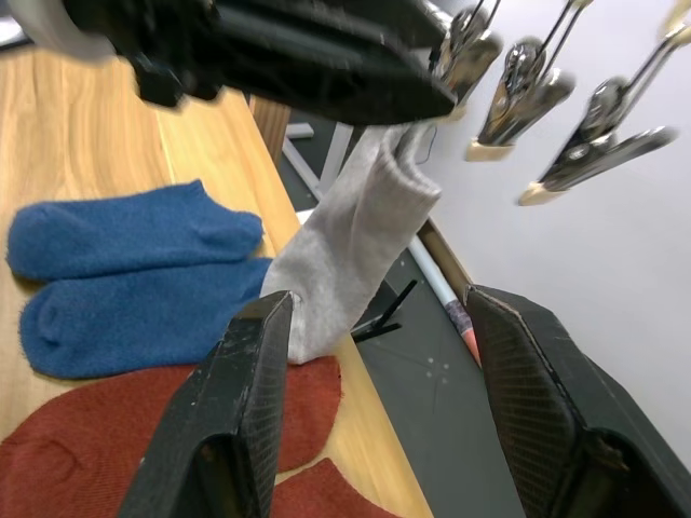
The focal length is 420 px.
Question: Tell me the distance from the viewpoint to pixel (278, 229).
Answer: 37.2 cm.

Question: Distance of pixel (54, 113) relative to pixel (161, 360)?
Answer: 29.2 cm.

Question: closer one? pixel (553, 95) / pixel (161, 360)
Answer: Pixel (553, 95).

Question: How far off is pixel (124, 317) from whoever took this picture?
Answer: 26.6 cm.

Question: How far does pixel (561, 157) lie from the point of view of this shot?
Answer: 15.1 cm.

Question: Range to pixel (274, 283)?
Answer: 28.6 cm.

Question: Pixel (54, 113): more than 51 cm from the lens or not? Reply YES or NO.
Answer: NO.

